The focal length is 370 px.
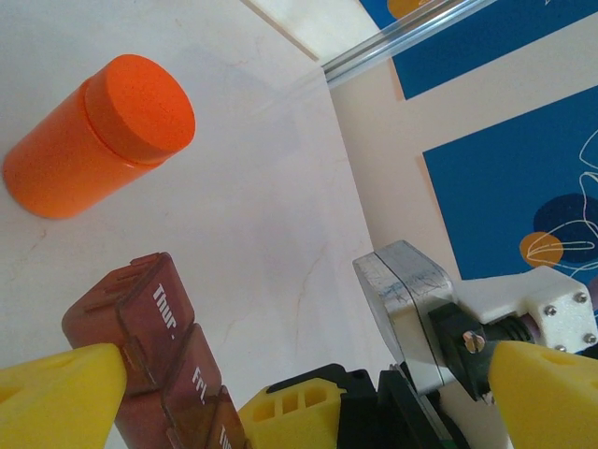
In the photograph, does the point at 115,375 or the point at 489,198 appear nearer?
the point at 115,375

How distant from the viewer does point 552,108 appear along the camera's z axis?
0.607 meters

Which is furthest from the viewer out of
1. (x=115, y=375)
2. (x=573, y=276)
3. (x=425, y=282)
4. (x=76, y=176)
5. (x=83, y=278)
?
(x=573, y=276)

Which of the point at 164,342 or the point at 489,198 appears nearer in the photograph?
the point at 164,342

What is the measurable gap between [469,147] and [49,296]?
0.669 metres

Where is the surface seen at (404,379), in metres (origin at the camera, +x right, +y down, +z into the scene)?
(0.047, 0.069, 0.163)

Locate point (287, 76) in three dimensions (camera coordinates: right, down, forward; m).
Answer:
(-0.020, -0.238, 0.591)

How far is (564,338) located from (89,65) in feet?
1.103

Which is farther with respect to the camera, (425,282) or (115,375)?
(425,282)

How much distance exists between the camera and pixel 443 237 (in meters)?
0.684

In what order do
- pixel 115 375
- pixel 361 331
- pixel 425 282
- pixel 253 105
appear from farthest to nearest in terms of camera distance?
pixel 361 331
pixel 253 105
pixel 425 282
pixel 115 375

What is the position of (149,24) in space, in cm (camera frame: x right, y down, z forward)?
(-14.5, -19.2, 35.2)

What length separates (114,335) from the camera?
0.093 m

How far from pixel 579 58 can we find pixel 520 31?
0.344 ft

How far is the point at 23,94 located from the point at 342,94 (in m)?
0.649

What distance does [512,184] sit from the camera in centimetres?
63.2

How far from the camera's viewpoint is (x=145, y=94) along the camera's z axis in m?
0.174

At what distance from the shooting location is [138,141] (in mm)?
167

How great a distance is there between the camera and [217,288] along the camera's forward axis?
326 mm

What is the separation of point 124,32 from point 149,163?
213 mm

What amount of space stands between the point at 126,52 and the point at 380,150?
0.532 metres

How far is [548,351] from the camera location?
8.0cm

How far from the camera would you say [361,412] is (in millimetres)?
159
